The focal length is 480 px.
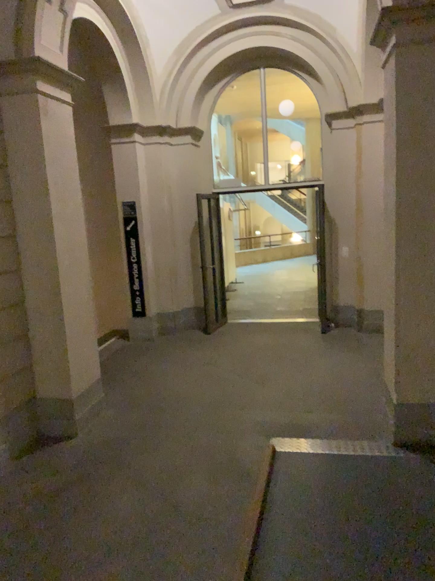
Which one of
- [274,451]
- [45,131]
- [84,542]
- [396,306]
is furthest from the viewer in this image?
[45,131]

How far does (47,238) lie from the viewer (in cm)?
403

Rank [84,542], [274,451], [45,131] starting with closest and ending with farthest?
1. [84,542]
2. [274,451]
3. [45,131]

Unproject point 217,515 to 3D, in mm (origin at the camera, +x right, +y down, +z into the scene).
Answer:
(-6, 1410, 3018)

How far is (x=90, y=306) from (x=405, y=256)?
2.86 metres

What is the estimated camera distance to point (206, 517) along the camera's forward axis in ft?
9.84

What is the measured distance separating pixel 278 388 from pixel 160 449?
5.14 feet

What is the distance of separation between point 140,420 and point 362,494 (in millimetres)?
2179

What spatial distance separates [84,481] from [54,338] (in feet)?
4.11

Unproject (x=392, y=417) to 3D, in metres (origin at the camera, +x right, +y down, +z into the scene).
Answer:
(1.37, 1.02, 3.82)

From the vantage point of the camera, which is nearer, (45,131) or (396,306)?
(396,306)

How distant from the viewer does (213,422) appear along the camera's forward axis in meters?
4.32

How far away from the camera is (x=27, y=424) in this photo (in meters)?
4.02

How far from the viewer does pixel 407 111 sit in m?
3.35

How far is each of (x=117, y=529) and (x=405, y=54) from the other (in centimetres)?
361

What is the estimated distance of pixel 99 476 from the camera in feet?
11.6

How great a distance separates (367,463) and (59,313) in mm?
2712

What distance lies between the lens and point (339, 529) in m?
2.64

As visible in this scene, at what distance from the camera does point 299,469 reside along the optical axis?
3.36 m

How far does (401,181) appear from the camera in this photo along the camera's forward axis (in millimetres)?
3406

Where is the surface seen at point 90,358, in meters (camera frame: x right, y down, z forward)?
(-1.23, 0.67, 4.64)

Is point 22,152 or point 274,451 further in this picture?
point 22,152
